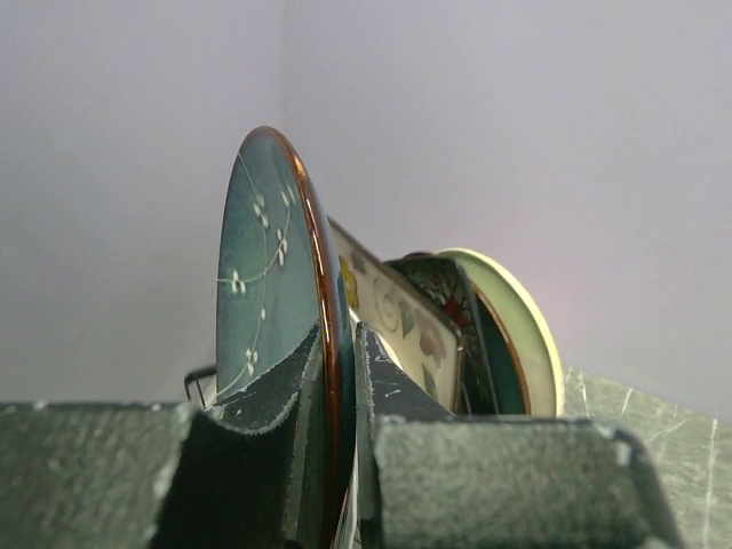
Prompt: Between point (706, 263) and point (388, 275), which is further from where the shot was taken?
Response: Point (706, 263)

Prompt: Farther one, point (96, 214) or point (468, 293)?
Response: Point (96, 214)

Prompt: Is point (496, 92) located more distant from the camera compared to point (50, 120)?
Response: Yes

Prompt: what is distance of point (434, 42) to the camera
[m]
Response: 0.514 m

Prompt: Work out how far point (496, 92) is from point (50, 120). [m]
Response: 0.451 m

